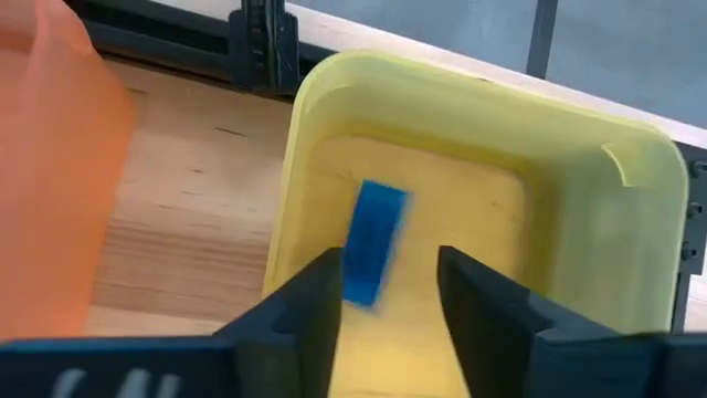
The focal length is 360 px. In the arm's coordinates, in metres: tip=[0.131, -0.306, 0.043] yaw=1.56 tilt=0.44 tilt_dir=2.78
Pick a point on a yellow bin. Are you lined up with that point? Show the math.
Yellow bin: at (630, 275)
Going straight down, the gripper lands at: (366, 248)
Gap right in the picture ≈ 0.094 m
Gap up in the picture ≈ -0.008 m
Picture right, in the arm's axes = (cos(yaw), sin(yaw)) = (cos(1.56), sin(1.56)) = (0.011, 1.000)
Picture up, in the arm's axes = (-sin(yaw), cos(yaw)) = (-1.000, 0.011)
Move = gap right * picture right + gap up * picture up = 0.094 * (0.011, 1.000) + (-0.008) * (-1.000, 0.011) = (0.009, 0.094) m
Goal = tip + move = (0.131, -0.306) + (0.009, 0.094) = (0.140, -0.212) m
Length of the move = sqrt(0.009^2 + 0.094^2) = 0.094 m
Lined up (within 0.02 m)? 0.094 >= 0.02, so no
